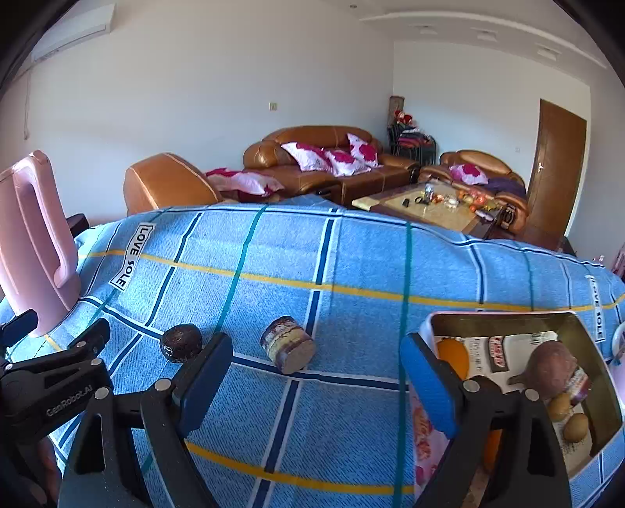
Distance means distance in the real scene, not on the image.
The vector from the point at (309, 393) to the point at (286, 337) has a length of 4 cm.
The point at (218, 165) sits 201 cm from the camera.
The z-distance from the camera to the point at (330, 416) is 13 cm.
